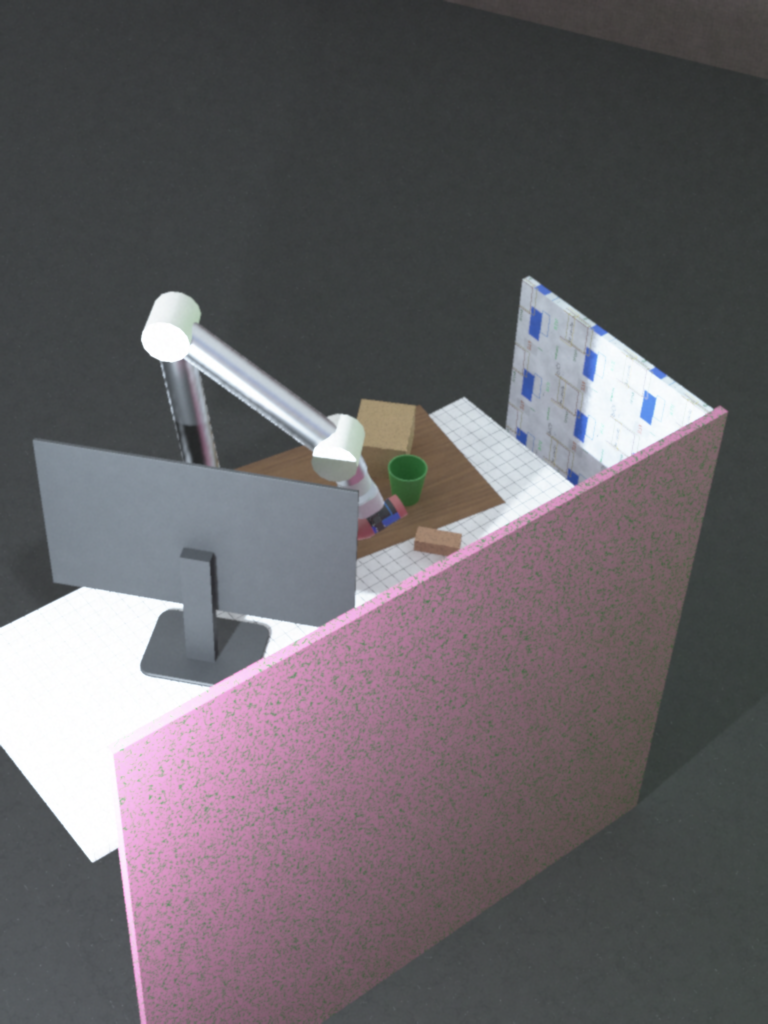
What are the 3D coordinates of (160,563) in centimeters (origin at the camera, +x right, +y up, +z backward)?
(-40.4, -9.3, -304.1)

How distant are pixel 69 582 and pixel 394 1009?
1.167m

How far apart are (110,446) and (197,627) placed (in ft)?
5.775

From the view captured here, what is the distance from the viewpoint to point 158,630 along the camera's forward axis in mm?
3214

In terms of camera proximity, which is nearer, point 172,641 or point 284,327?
point 172,641

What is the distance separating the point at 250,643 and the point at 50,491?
497mm

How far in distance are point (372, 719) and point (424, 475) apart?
700 millimetres

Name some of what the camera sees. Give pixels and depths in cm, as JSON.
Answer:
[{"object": "monitor", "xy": [199, 550], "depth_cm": 299.4}, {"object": "cup", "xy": [407, 478], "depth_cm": 352.1}]

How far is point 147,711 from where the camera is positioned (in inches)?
121.42

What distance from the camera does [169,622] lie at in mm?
3230

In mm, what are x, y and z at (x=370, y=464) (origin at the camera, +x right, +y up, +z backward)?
(-28, 100, -3535)

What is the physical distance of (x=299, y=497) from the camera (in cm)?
285.7

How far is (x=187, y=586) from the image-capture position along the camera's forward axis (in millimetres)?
3029

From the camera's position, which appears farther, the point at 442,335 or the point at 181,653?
the point at 442,335

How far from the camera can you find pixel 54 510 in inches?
118.09

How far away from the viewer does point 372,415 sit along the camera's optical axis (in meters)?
3.572

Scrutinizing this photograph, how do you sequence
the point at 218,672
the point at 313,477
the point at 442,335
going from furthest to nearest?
1. the point at 442,335
2. the point at 313,477
3. the point at 218,672

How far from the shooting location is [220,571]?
302.4cm
